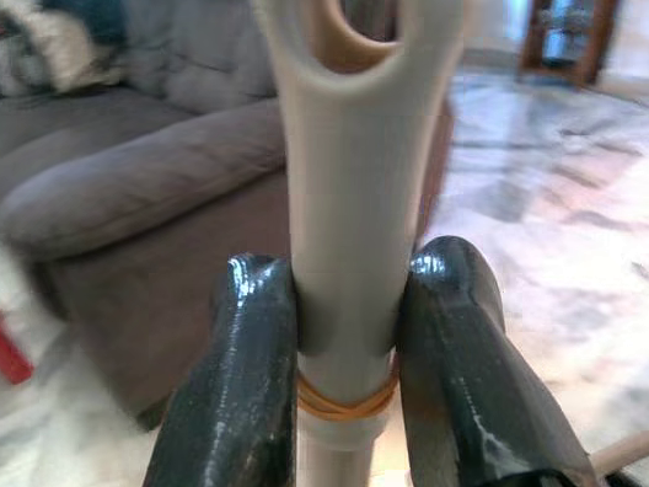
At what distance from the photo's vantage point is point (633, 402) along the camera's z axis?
93.3cm

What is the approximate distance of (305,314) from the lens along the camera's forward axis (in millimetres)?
91

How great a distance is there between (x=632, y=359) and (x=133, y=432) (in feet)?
3.272

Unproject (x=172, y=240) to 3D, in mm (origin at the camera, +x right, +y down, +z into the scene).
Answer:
(-245, -6, 803)

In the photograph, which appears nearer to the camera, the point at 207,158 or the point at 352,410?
the point at 352,410

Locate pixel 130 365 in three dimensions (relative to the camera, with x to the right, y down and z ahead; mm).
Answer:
(-320, 201, 817)

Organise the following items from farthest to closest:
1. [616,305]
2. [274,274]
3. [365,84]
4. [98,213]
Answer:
1. [616,305]
2. [98,213]
3. [274,274]
4. [365,84]

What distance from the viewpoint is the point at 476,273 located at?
85 millimetres

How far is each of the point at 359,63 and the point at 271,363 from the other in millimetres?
41

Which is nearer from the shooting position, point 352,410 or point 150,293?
point 352,410

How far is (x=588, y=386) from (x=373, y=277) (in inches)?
41.40

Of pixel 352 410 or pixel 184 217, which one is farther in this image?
pixel 184 217

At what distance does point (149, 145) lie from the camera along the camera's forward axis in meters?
0.829

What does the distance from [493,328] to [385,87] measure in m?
0.036

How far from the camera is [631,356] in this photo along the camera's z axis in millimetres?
1025

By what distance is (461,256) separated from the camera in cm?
8.9

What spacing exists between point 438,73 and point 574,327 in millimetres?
1181

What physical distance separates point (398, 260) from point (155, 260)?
76.9 cm

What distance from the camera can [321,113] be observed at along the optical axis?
0.066 metres

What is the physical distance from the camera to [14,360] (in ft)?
3.508

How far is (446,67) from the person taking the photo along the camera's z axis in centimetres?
6.5

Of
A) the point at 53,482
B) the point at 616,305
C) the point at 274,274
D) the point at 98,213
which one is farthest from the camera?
the point at 616,305

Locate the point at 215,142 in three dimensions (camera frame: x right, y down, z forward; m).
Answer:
(-0.182, -0.169, 0.832)
